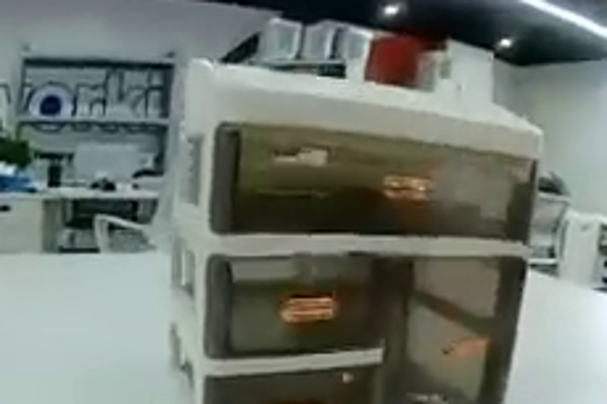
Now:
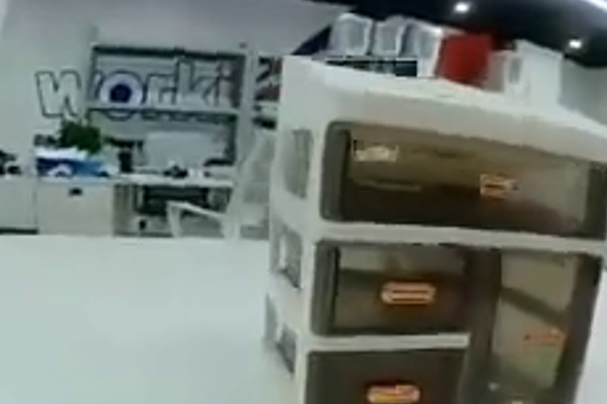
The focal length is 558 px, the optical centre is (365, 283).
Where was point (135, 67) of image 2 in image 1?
[65, 78]
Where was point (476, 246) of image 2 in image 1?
[386, 254]
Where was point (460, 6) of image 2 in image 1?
[389, 8]
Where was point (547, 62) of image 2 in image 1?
[478, 61]
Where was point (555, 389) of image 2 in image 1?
[479, 402]
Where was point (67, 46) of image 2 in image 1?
out of view
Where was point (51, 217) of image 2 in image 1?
out of view
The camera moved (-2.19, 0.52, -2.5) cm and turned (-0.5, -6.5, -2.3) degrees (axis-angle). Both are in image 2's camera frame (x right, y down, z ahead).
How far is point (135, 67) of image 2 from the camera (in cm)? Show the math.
Match in image 1: (65, 78)
Lens distortion: too large to triangulate
Estimated depth ≈ 457.3 cm
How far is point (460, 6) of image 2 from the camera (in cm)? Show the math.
Match in image 1: (389, 8)
Lens distortion: too large to triangulate
Estimated depth ≈ 510.5 cm
